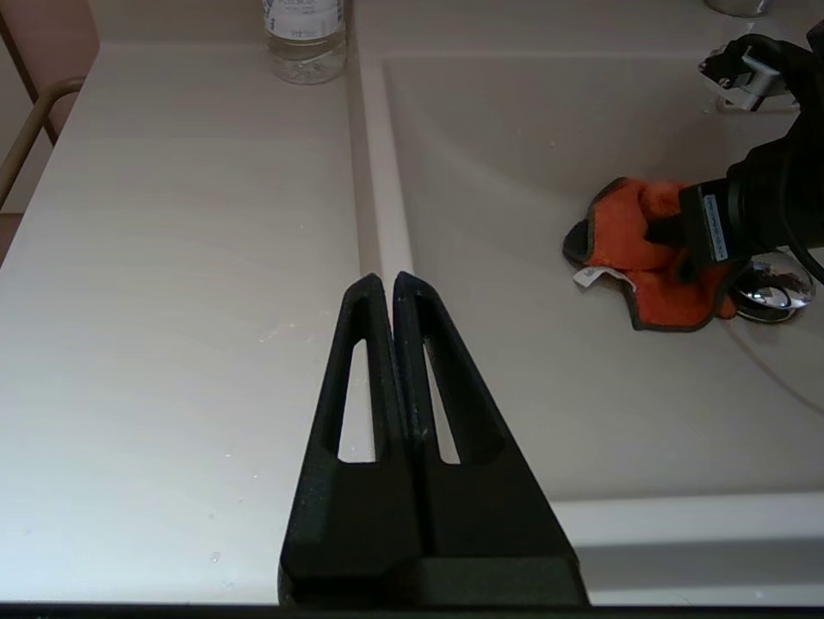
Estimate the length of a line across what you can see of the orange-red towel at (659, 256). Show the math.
Actual span ≈ 12.0 cm
Endpoints: (599, 195), (717, 316)
Apparent span = √((717 − 599)² + (316 − 195)²) = 169 px
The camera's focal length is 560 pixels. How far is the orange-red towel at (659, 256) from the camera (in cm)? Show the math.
Distance = focal length × actual span ÷ apparent span = 560 × 12.0 ÷ 169 = 39.8 cm
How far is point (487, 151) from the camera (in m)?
0.44
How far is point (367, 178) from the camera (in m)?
0.32
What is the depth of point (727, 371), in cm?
37.7
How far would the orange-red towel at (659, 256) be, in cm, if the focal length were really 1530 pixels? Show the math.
Distance = focal length × actual span ÷ apparent span = 1530 × 12.0 ÷ 169 = 108.6 cm
